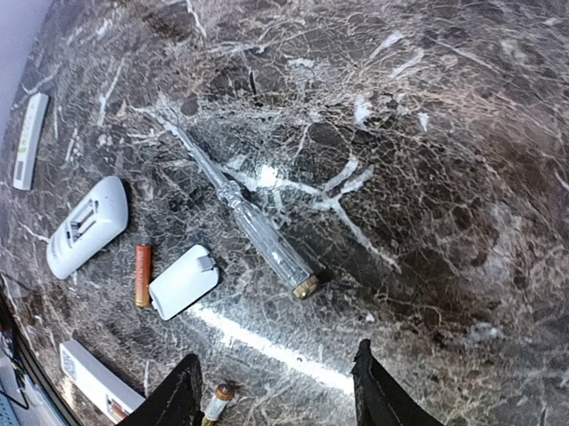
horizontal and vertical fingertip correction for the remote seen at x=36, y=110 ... 333 mm left; 81 mm up
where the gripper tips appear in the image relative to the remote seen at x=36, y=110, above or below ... below
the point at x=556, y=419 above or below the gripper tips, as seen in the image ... below
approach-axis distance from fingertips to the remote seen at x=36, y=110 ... 283 mm
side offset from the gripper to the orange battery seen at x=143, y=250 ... 90 mm left
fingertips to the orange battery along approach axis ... 99 mm
